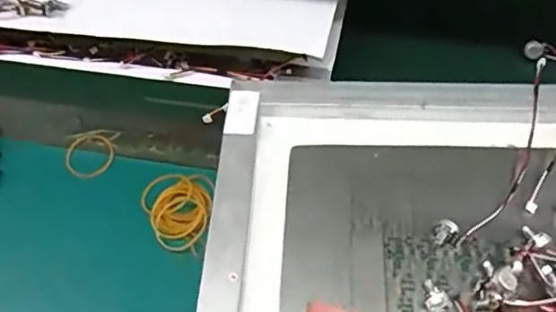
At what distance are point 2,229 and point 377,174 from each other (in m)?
0.33

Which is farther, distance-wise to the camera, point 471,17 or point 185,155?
point 471,17

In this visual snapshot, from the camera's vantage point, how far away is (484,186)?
0.48 metres

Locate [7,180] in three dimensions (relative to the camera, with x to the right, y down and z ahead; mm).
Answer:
(-235, 21, 501)

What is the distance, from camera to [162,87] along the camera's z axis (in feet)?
1.81

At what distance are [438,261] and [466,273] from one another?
22 mm

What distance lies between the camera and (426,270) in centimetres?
43.1

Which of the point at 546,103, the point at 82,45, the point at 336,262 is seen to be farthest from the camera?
the point at 82,45

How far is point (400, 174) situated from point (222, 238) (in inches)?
6.40

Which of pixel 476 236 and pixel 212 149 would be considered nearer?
pixel 476 236

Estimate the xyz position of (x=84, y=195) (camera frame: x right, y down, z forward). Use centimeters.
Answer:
(-18.2, 3.8, 54.2)

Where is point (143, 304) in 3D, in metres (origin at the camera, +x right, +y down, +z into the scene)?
(-0.141, 0.156, 0.604)

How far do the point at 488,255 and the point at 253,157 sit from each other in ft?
0.66

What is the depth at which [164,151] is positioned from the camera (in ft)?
1.67

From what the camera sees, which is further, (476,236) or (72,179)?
(72,179)

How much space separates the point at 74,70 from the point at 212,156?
200 millimetres

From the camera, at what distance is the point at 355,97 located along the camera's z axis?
20.15 inches

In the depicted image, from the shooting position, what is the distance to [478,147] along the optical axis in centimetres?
49.5

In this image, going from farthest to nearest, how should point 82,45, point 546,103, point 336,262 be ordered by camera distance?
point 82,45 > point 546,103 > point 336,262

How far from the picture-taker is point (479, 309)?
1.311 ft

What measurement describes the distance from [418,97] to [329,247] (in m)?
0.15

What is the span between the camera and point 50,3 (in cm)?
55.0

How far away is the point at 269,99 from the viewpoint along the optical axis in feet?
1.68
